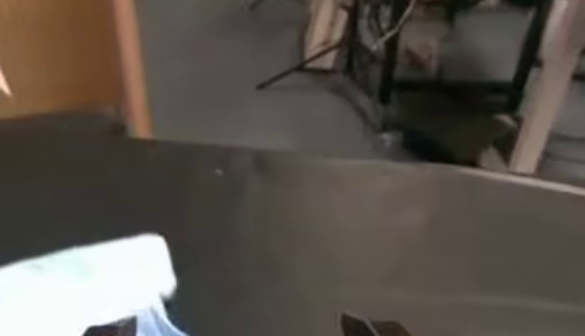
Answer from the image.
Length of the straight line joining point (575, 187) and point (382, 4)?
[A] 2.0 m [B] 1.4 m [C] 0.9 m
[A]
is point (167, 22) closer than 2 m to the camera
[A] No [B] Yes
[A]
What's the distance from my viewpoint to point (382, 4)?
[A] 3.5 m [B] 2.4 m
[B]
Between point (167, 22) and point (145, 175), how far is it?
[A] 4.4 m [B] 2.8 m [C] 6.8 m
[B]
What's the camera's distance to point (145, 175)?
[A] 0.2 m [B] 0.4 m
[B]
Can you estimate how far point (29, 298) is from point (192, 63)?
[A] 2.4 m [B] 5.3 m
[A]
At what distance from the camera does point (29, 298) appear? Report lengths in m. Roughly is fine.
0.3 m
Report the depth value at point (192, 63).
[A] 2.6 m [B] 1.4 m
[A]
